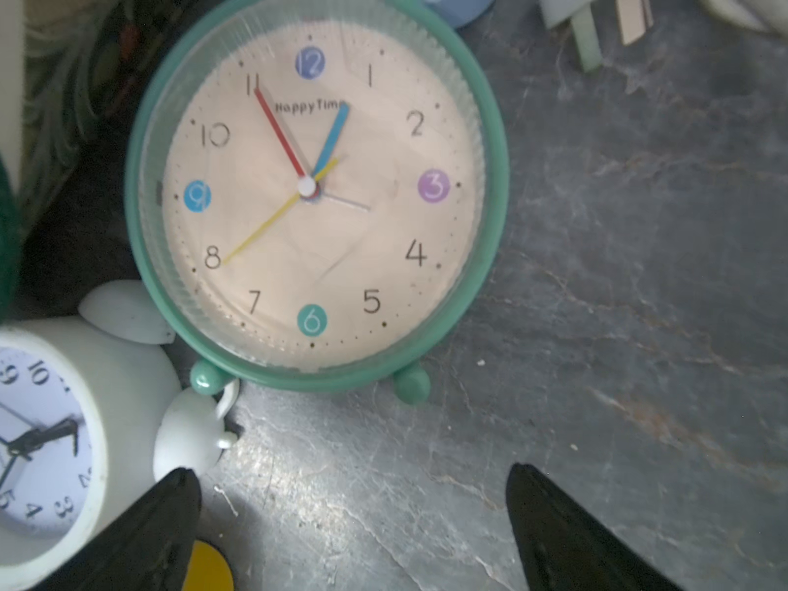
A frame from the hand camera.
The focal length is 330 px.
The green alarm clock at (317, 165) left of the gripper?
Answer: yes
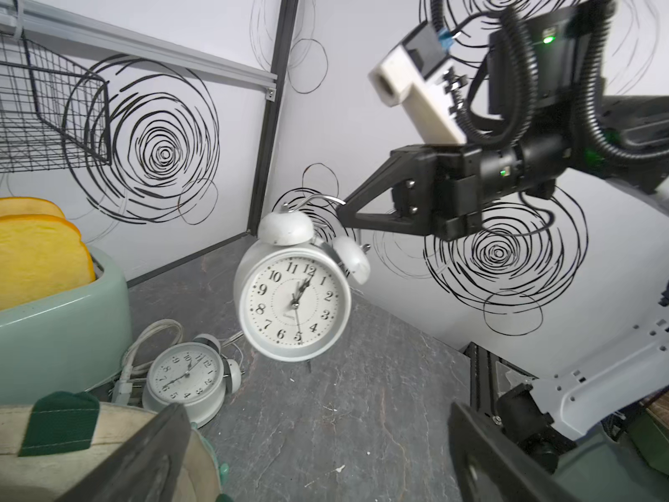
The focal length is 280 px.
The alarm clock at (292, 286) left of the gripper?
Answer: yes
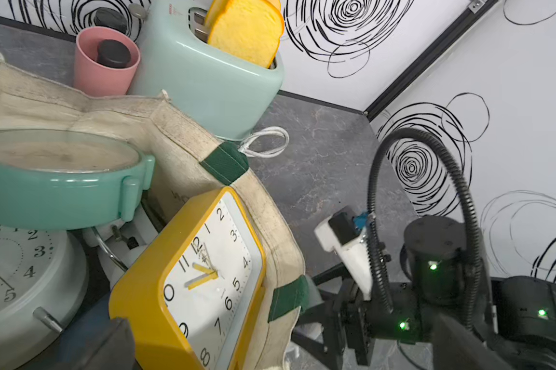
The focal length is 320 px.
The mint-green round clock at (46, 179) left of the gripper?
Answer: yes
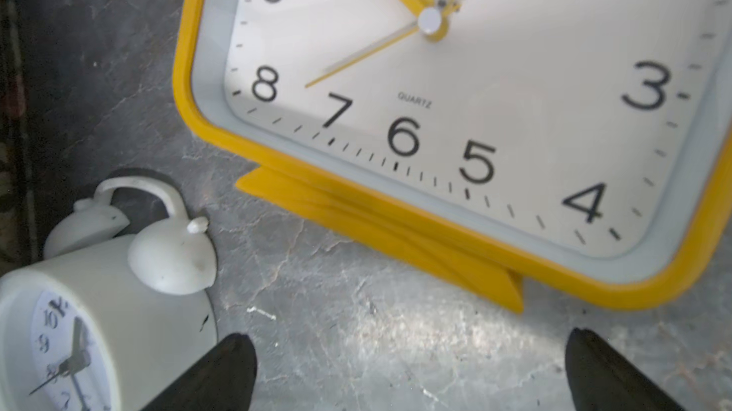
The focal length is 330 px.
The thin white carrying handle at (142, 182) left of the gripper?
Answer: yes
